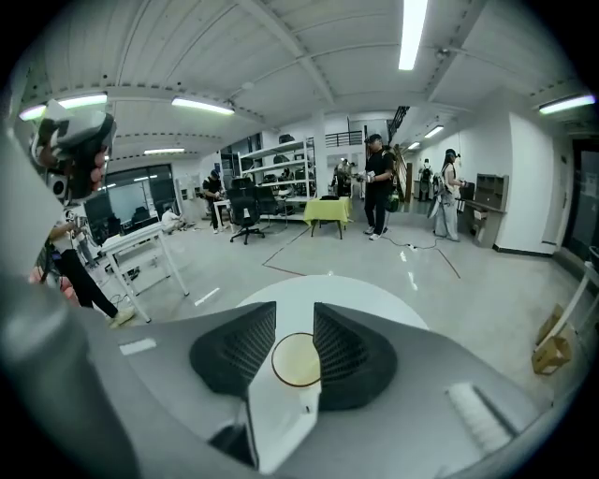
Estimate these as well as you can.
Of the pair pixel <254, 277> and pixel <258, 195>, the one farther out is pixel <258, 195>.
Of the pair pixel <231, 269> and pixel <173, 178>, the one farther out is pixel <173, 178>.
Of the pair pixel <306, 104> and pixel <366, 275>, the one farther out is pixel <306, 104>.
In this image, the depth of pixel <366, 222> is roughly 3.24 meters.
